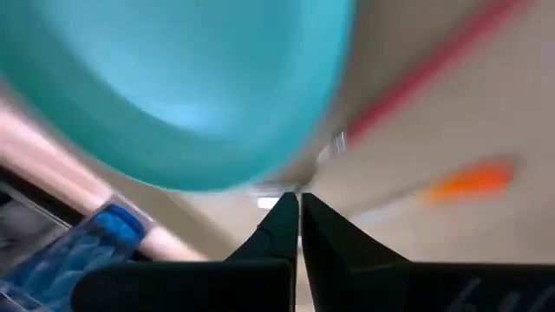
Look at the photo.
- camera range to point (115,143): 0.198 meters
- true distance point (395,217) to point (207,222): 0.172 meters
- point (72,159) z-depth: 0.302 meters
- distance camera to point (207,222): 0.276 meters
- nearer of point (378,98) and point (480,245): Point (378,98)
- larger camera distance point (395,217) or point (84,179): Point (84,179)
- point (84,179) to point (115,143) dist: 0.169 meters
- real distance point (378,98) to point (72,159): 0.318 meters
